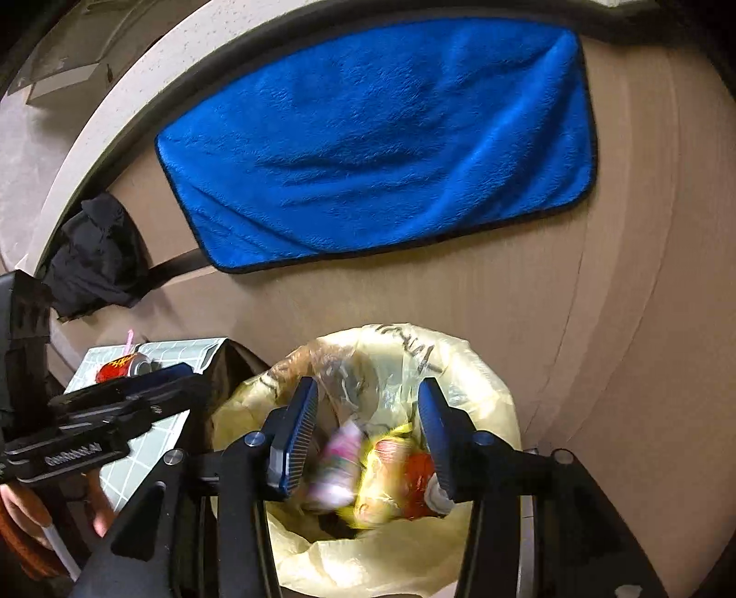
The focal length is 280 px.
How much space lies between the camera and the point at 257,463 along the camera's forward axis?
0.226 ft

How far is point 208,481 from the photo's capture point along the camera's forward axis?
6.2cm

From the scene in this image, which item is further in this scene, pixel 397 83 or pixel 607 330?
pixel 607 330

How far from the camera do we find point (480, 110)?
13.9 cm

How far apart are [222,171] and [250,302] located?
148 millimetres

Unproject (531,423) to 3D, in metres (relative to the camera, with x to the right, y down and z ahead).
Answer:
(0.279, 0.190, 0.396)

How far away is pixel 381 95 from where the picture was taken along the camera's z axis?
144 mm

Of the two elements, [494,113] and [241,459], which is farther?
[494,113]

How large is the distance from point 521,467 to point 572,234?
0.214m

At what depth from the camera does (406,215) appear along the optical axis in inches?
7.84

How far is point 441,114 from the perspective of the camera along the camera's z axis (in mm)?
147

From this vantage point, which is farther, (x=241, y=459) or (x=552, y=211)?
(x=552, y=211)

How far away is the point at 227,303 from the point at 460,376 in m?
0.257

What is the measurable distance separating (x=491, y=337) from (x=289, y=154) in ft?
0.839

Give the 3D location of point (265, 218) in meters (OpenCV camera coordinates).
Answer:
(-0.083, -0.076, 0.211)

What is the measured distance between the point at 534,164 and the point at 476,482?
0.197 metres

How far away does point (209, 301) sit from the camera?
30.2 centimetres

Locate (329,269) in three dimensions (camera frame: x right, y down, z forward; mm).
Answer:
(-34, -38, 252)

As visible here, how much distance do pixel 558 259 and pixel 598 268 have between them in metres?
0.053

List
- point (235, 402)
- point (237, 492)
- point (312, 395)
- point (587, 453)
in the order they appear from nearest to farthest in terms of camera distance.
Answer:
point (237, 492)
point (312, 395)
point (235, 402)
point (587, 453)

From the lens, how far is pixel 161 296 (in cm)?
31.2

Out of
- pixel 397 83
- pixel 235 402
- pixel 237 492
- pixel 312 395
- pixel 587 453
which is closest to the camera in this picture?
pixel 237 492

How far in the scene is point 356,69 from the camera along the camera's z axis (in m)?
0.133
